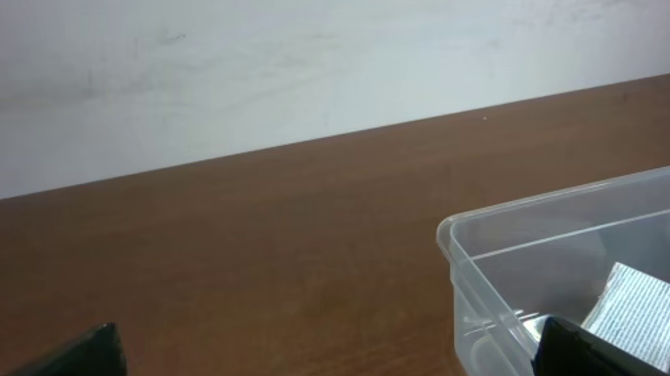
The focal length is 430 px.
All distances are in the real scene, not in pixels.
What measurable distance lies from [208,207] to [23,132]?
0.893ft

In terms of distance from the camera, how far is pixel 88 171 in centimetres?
58.3

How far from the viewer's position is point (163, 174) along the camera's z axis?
585 mm

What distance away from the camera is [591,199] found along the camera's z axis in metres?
0.271

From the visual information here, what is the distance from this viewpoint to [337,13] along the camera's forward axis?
571mm

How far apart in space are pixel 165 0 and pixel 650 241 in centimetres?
54.9

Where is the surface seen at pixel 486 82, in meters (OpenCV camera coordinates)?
(0.236, -0.165, 0.666)

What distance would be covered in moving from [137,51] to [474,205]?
0.445 meters

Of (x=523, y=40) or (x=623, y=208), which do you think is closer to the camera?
(x=623, y=208)

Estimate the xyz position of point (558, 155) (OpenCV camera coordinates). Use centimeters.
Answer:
(27.3, -3.9, 51.9)

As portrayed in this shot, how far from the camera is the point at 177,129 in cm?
58.8

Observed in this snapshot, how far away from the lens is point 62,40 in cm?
50.8

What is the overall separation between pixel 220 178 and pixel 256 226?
0.137 m

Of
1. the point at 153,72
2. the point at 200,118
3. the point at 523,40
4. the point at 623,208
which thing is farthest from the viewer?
the point at 523,40

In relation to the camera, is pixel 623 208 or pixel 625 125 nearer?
pixel 623 208

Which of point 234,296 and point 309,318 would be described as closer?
point 309,318

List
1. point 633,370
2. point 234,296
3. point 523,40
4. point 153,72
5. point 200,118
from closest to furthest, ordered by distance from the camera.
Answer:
point 633,370 → point 234,296 → point 153,72 → point 200,118 → point 523,40

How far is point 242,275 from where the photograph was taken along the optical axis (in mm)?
386

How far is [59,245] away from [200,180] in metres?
0.173

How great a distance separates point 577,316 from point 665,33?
643 millimetres

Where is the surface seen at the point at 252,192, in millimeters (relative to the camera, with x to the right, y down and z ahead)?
(-100, 6, 516)

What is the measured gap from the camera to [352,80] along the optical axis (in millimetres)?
616

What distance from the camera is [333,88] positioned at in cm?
61.5
